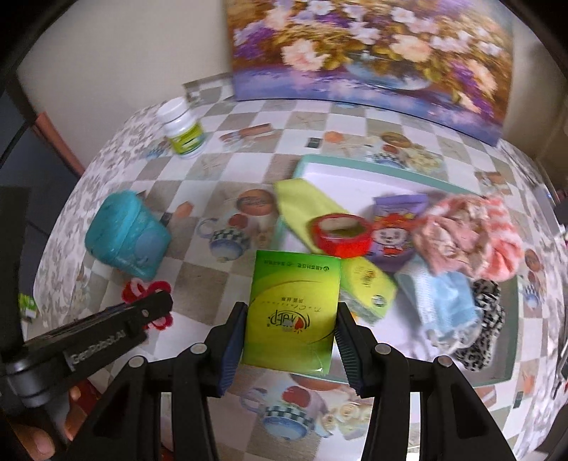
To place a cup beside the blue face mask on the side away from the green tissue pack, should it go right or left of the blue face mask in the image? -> right
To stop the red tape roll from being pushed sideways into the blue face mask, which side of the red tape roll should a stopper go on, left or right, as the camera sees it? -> right
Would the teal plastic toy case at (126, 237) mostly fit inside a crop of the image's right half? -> no
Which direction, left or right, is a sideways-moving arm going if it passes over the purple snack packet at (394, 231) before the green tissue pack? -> left
